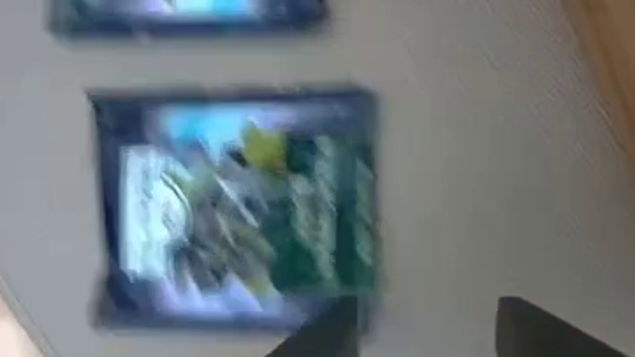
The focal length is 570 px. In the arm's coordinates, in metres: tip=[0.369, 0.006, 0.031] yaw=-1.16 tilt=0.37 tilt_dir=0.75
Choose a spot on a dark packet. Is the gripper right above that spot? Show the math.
Dark packet: pixel (236, 203)
Spot straight below the gripper: (442, 293)
Gap right in the image ≈ -0.053 m
Gap up in the image ≈ 0.024 m
Image right, in the arm's axes = (cos(yaw), sin(yaw)) = (cos(-1.16), sin(-1.16)) = (0.399, -0.917)
Image up, in the arm's axes = (-sin(yaw), cos(yaw)) = (0.917, 0.399)
Move = gap right × image right + gap up × image up = -0.053 × (0.399, -0.917) + 0.024 × (0.917, 0.399) = (0.001, 0.058) m
Target = tip + move = (0.369, 0.006) + (0.001, 0.058) = (0.370, 0.064) m
Length of the move = √(0.001² + 0.058²) = 0.058 m
Lined up (within 0.02 m)? 0.058 ≥ 0.02, so no
